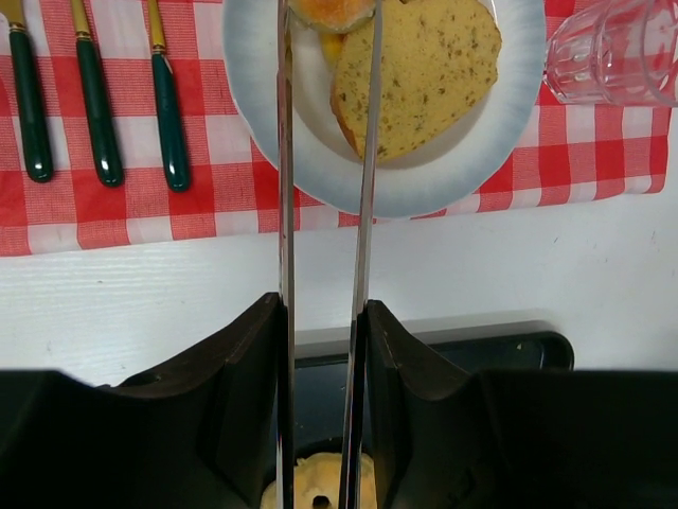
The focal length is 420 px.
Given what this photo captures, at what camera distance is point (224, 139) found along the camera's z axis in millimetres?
270

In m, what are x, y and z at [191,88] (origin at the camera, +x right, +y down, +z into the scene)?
(-0.092, -0.106, 0.257)

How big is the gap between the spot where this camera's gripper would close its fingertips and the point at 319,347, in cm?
18.9

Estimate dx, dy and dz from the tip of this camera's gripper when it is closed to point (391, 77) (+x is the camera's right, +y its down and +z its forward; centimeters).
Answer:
(3.5, -11.5, 7.6)

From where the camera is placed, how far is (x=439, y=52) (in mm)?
230

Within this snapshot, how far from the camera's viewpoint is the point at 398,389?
0.070m

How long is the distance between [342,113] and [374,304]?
0.130 m

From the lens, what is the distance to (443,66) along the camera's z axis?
0.767ft

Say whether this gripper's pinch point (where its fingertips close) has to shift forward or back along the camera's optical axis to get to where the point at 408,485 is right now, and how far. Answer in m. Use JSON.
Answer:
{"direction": "back", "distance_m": 0.083}

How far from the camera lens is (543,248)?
367mm

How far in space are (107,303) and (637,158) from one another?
43.7 centimetres

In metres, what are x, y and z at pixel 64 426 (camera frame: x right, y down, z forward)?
(-0.027, 0.016, 0.040)

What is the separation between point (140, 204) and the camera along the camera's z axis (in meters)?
0.263

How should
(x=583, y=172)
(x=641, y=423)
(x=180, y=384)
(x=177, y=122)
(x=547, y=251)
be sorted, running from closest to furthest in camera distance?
(x=641, y=423)
(x=180, y=384)
(x=177, y=122)
(x=583, y=172)
(x=547, y=251)

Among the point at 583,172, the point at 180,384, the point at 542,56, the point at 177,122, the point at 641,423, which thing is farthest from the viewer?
the point at 583,172

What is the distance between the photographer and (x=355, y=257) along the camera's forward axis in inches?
12.59

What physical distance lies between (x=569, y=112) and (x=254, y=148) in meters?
0.254

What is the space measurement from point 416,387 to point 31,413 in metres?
0.052

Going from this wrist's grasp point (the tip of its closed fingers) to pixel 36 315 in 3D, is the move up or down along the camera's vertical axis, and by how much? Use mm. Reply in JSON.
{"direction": "down", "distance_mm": 21}

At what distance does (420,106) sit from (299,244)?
0.416 ft

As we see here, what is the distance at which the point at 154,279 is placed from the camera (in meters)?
0.285

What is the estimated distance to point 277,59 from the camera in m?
0.244

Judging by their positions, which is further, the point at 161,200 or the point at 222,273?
the point at 222,273

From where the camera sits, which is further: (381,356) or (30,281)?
(30,281)

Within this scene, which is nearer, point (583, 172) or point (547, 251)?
point (583, 172)

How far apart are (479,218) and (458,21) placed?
15.8 centimetres

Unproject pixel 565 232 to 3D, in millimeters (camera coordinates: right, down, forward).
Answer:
(202, -23, 369)
